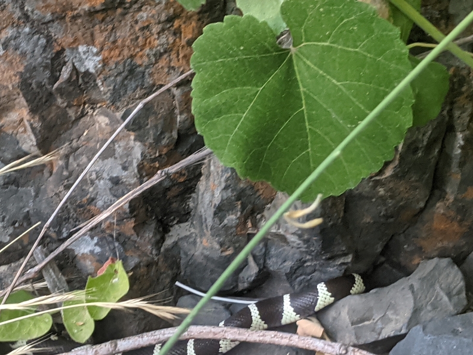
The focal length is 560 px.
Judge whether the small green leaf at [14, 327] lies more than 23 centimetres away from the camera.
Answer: Yes
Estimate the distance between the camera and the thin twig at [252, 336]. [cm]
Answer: 41.6
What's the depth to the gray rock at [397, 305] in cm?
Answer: 44.6
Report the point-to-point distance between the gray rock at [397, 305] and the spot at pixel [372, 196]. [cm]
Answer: 9.2
